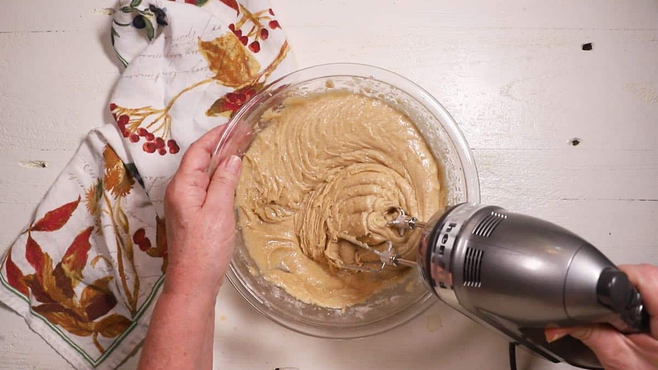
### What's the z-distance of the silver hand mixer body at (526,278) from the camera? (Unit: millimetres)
Approx. 442 mm.

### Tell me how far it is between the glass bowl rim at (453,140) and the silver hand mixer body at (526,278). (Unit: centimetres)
Approx. 20.3 cm.

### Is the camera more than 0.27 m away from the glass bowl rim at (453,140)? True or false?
True.

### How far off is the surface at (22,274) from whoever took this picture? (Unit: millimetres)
Approx. 637 mm.

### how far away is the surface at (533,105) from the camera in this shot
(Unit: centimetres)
Approx. 66.1 cm.

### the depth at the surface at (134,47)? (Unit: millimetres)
Approx. 659 mm.

